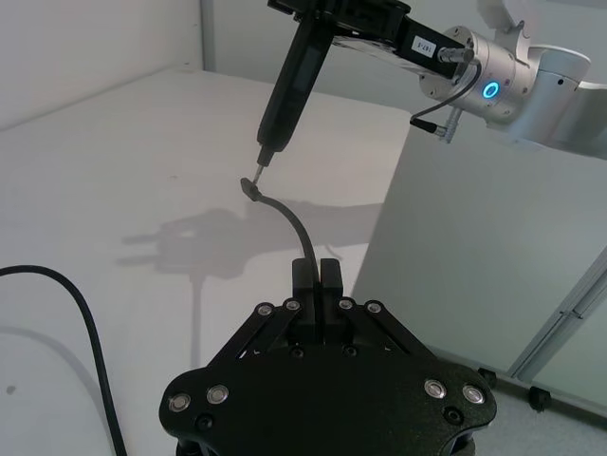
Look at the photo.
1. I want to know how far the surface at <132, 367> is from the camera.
23.4 cm.
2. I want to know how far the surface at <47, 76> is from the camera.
53.0 cm.
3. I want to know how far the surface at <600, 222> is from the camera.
69.1 cm.
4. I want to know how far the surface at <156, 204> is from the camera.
37.8 cm.
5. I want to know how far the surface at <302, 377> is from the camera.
10.2 cm.
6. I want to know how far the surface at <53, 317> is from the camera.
26.0 cm.
